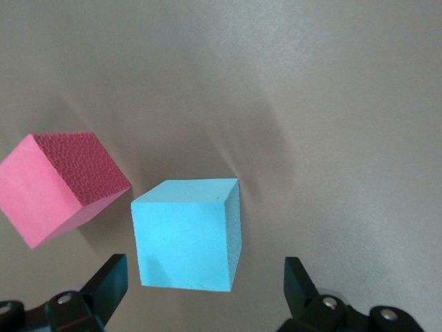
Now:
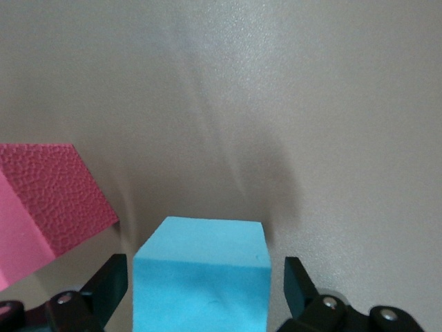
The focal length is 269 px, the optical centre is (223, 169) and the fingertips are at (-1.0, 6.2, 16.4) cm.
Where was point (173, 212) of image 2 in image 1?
[170, 177]
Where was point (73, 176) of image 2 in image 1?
[93, 155]
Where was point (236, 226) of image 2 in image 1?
[216, 182]
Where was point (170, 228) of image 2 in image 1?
[164, 186]
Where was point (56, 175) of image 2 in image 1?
[80, 154]
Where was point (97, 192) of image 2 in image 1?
[112, 166]
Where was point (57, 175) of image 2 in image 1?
[81, 154]
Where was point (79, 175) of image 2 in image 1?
[98, 154]
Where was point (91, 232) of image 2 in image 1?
[108, 192]
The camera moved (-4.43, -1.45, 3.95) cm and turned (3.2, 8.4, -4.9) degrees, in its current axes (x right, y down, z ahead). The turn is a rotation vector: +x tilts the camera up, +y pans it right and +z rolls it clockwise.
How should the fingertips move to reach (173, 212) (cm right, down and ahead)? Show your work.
In image 1: (170, 177)
Lens distortion: small
Without the rotation = (170, 177) rotated by (-3.2, -8.4, 4.9) degrees = (126, 186)
Disparity in x = 126 - 173 = -47 px
Pixels from centre = 126 - 223 = -97 px
Depth = (focal length · move right - pixels from centre · move ahead) / disparity = (269 · (-4.43) - (-97) · 3.95) / (-47) = (-1191.67 - (-383.15)) / (-47) = -808.52 / (-47) = 17.2 cm
Right of the camera = (x - centre x) · depth / focal length = (173 - 223) · 17.2 / 269 = -3.2 cm
Down from the camera = (y - centre y) · depth / focal length = (212 - 169) · 17.2 / 269 = 2.7 cm
From the fingertips = (right, down, depth) - fingertips = (-3.2, 2.7, 17.2) - (-1.0, 6.2, 16.4) = (-2.2, -3.5, 0.8) cm
If I closed now, would that point be between the fingertips? no
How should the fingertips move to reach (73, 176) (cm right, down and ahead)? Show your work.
In image 1: (93, 155)
Lens distortion: small
Without the rotation = (93, 155) rotated by (-3.2, -8.4, 4.9) degrees = (42, 156)
Disparity in x = 42 - 73 = -31 px
Pixels from centre = 42 - 223 = -181 px
Depth = (focal length · move right - pixels from centre · move ahead) / disparity = (269 · (-4.43) - (-181) · 3.95) / (-31) = (-1191.67 - (-714.95)) / (-31) = -476.72 / (-31) = 15.4 cm
Right of the camera = (x - centre x) · depth / focal length = (73 - 223) · 15.4 / 269 = -8.6 cm
Down from the camera = (y - centre y) · depth / focal length = (176 - 169) · 15.4 / 269 = 0.4 cm
From the fingertips = (right, down, depth) - fingertips = (-8.6, 0.4, 15.4) - (-1.0, 6.2, 16.4) = (-7.6, -5.8, -1.0) cm
If I closed now, would that point be between the fingertips? no
